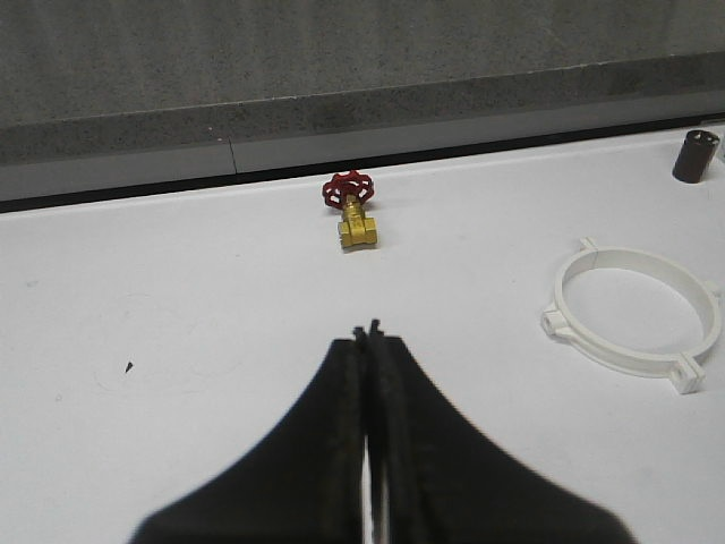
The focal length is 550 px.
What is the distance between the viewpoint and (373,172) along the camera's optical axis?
61.7cm

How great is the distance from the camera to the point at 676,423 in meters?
0.38

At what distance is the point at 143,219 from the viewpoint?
1.872 ft

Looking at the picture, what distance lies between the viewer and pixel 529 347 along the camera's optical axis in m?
0.43

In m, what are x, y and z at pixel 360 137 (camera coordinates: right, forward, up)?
(-0.003, 0.606, 0.119)

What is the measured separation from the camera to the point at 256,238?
54.1 cm

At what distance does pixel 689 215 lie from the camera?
1.762 ft

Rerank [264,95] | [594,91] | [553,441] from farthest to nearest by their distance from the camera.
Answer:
[594,91], [264,95], [553,441]

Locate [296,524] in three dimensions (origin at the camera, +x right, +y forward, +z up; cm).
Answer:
(-0.7, 5.7, -2.8)

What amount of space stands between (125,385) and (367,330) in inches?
7.39

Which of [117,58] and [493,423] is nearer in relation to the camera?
[493,423]

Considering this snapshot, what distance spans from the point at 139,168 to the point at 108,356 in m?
0.23

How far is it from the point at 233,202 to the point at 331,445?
0.53 meters

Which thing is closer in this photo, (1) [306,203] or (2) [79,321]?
(2) [79,321]

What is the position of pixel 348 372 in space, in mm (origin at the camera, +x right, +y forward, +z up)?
(-3, 106, -24)

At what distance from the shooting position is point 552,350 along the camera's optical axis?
16.82 inches

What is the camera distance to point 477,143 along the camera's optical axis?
0.64 metres

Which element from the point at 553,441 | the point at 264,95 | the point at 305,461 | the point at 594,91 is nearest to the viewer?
the point at 305,461

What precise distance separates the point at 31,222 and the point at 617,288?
0.57 meters

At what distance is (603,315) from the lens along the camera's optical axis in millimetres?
451

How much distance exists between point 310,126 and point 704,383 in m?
0.41

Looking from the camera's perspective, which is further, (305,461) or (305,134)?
(305,134)

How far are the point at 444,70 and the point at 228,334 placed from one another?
0.34 m
